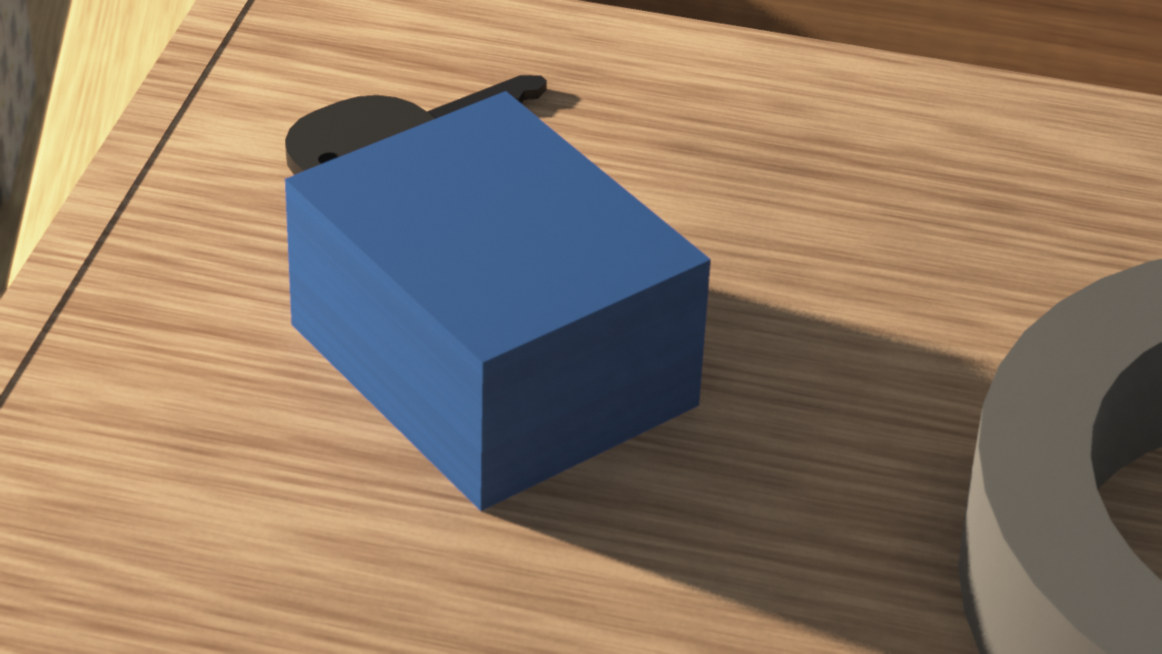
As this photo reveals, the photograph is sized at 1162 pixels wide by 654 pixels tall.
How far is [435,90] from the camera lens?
1.636ft

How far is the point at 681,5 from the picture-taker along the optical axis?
634 mm

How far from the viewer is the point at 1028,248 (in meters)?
0.469

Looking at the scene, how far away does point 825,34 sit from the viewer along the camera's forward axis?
62.9 centimetres

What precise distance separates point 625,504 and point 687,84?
11.2 cm

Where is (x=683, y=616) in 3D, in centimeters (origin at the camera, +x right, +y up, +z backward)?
(1.5, -4.2, -39.9)

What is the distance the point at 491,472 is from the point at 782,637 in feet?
0.165

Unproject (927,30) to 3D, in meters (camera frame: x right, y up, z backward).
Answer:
(0.078, 0.067, -0.622)

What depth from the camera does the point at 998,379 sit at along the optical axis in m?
0.405

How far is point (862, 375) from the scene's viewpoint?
44.2 cm

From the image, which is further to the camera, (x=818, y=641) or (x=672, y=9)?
(x=672, y=9)

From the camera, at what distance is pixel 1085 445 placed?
39.4 centimetres

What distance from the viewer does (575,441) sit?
420 millimetres

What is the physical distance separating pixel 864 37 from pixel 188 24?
0.591 ft

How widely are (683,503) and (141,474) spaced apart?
0.270 feet

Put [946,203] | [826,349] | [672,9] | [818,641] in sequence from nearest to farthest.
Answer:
[818,641] < [826,349] < [946,203] < [672,9]

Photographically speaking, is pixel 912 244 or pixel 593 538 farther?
pixel 912 244
